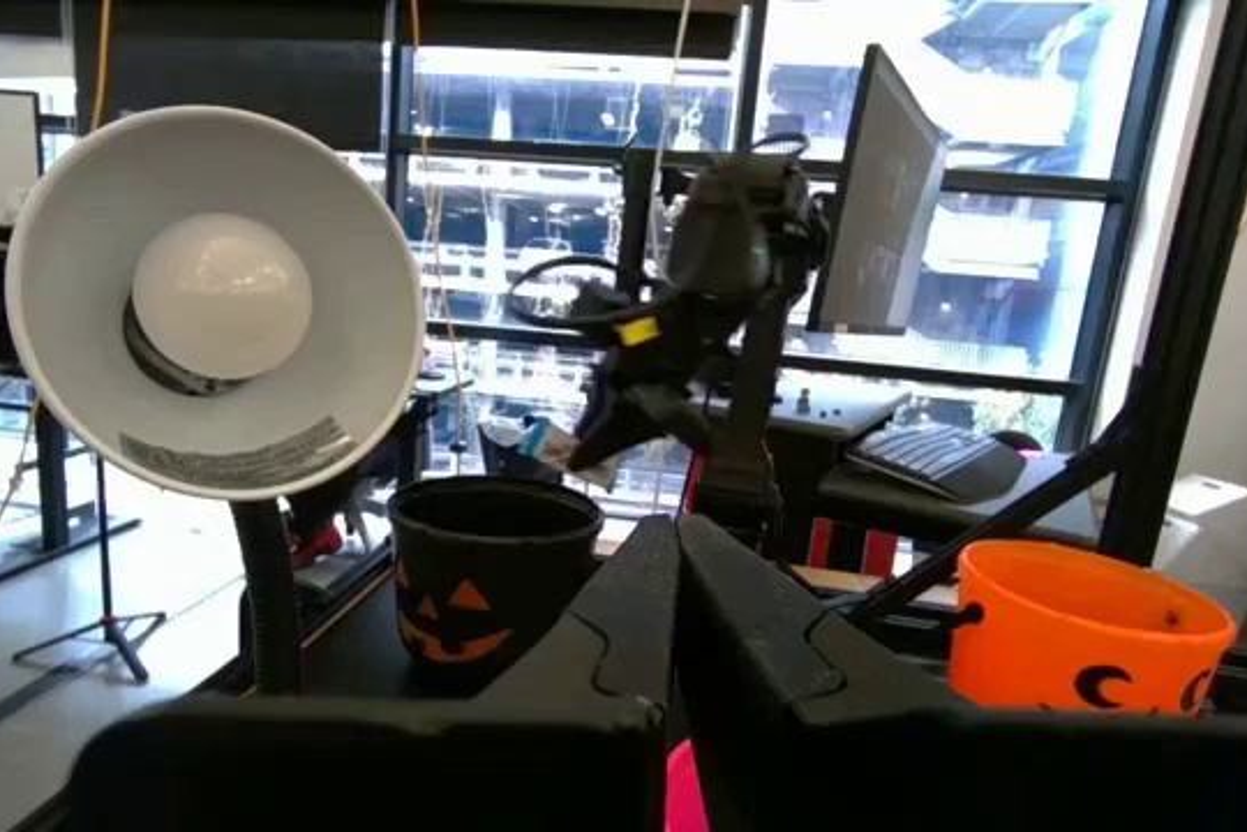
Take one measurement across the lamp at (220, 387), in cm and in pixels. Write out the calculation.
Physical size ≈ 12.3 cm
Opposite edges: (120, 465), (405, 245)
Apparent size = √((405 - 120)² + (465 - 245)²) = 360 px
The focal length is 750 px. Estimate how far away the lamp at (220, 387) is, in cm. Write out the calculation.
Depth = focal length · physical size / apparent size = 750 · 12.3 / 360 = 25.6 cm
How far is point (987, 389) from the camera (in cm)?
318.0
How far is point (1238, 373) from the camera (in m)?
2.700
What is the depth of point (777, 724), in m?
0.062
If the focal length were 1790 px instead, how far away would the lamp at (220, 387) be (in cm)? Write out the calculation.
Depth = focal length · physical size / apparent size = 1790 · 12.3 / 360 = 61.2 cm
